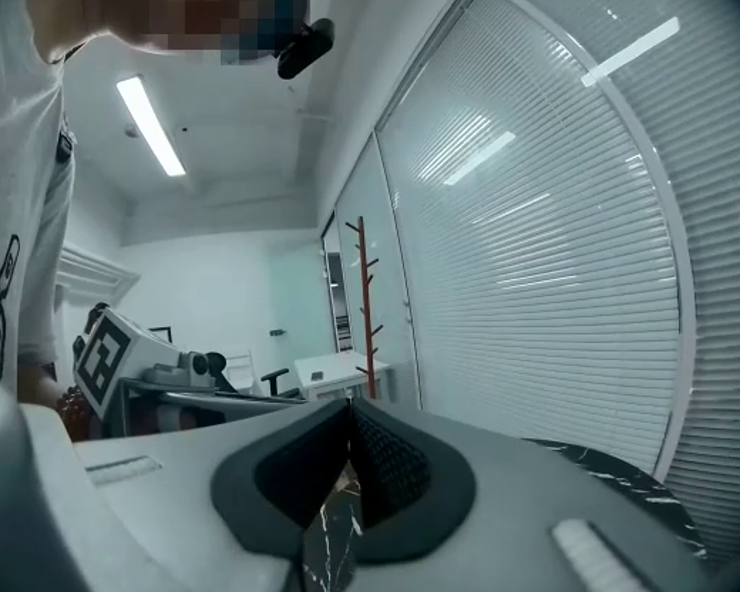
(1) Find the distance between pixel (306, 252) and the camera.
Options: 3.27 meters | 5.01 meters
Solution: 3.27 meters
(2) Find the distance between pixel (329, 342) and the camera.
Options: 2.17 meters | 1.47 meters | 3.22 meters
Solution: 3.22 meters
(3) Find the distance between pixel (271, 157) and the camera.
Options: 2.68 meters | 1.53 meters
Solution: 2.68 meters
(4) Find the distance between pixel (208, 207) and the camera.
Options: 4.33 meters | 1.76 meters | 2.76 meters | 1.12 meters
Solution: 2.76 meters
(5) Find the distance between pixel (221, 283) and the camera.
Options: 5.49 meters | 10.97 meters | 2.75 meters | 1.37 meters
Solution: 2.75 meters
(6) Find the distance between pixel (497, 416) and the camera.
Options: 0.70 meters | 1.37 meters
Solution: 0.70 meters
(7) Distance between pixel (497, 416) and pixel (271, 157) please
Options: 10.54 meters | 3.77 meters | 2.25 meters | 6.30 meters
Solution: 3.77 meters
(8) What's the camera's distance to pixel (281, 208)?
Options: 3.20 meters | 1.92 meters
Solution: 3.20 meters
